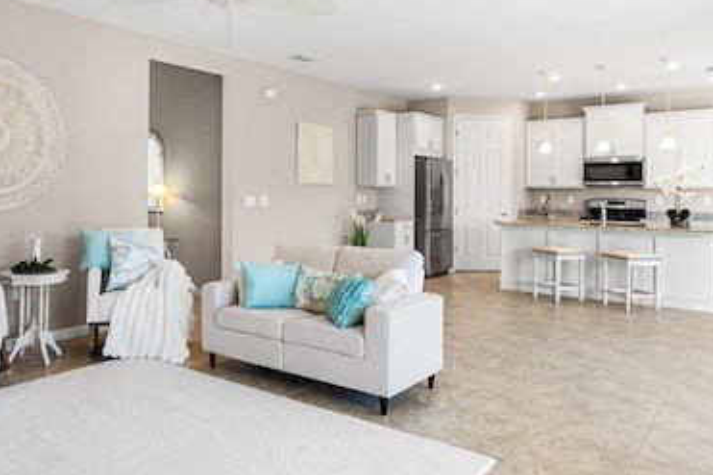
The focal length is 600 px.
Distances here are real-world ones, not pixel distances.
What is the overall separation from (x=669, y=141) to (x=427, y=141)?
3000 millimetres

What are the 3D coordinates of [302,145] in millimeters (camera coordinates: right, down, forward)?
(-693, -1156, 7454)

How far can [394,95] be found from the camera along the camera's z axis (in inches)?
368

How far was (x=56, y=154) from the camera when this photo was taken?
4558 millimetres

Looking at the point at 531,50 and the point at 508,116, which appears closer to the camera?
the point at 531,50

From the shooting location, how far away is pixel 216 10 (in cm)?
470

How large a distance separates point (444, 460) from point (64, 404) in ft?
6.92

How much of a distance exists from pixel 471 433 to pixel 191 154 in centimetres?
493

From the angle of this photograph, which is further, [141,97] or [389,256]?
[141,97]

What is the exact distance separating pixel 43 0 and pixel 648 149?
825cm

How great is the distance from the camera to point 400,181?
8.99 m

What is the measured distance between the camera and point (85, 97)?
4791 mm

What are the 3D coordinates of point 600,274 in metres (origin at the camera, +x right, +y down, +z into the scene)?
(2.70, 0.39, 7.50)

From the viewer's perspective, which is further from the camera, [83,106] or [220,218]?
[220,218]

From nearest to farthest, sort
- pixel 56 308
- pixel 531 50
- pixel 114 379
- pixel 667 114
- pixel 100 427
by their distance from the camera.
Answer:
1. pixel 100 427
2. pixel 114 379
3. pixel 56 308
4. pixel 531 50
5. pixel 667 114

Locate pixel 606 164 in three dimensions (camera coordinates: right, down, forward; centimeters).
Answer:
(358, -111, 957)

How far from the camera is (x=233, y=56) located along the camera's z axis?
631cm

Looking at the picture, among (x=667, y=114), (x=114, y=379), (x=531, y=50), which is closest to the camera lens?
(x=114, y=379)

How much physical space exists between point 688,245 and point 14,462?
6732mm

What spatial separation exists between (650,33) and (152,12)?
14.7 feet

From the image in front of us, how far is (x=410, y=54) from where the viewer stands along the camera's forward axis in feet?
21.4

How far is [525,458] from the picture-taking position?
312 centimetres

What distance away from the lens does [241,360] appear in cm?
414
